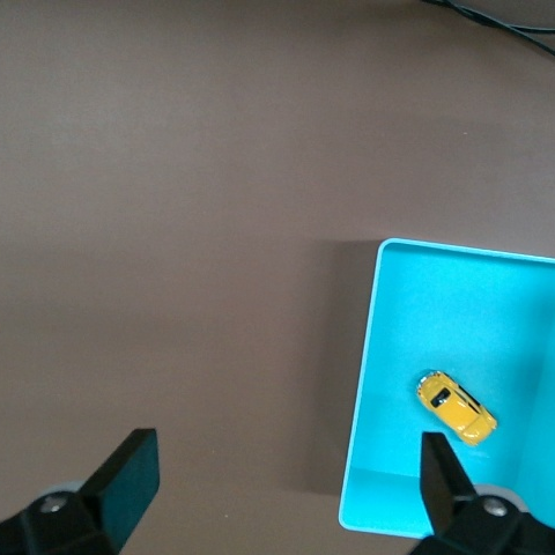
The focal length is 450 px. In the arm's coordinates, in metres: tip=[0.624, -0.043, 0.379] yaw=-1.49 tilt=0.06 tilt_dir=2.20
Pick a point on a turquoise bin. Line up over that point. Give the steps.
Turquoise bin: pixel (519, 326)
Spot straight below the gripper: (327, 282)
Error right in the picture ≈ 0.231 m
Error up in the picture ≈ -0.055 m
Picture right, in the arm's axes = (cos(yaw), sin(yaw)) = (cos(-1.49), sin(-1.49)) = (0.081, -0.997)
Picture up, in the arm's axes = (-sin(yaw), cos(yaw)) = (0.997, 0.081)
Move = error right × picture right + error up × picture up = 0.231 × (0.081, -0.997) + (-0.055) × (0.997, 0.081) = (-0.036, -0.235) m
New position = tip + move = (0.624, -0.043) + (-0.036, -0.235) = (0.588, -0.278) m
Distance to move = √((-0.036)² + (-0.235)²) = 0.238 m
Lined up before moving (within 0.02 m)? 0.238 ≥ 0.02, so no
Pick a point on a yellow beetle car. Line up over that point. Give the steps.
Yellow beetle car: pixel (442, 396)
Spot straight below the gripper: (327, 282)
Error right in the picture ≈ 0.135 m
Error up in the picture ≈ -0.131 m
Picture right, in the arm's axes = (cos(yaw), sin(yaw)) = (cos(-1.49), sin(-1.49)) = (0.081, -0.997)
Picture up, in the arm's axes = (-sin(yaw), cos(yaw)) = (0.997, 0.081)
Move = error right × picture right + error up × picture up = 0.135 × (0.081, -0.997) + (-0.131) × (0.997, 0.081) = (-0.120, -0.145) m
New position = tip + move = (0.624, -0.043) + (-0.120, -0.145) = (0.504, -0.188) m
Distance to move = √((-0.120)² + (-0.145)²) = 0.188 m
Lined up before moving (within 0.02 m)? 0.188 ≥ 0.02, so no
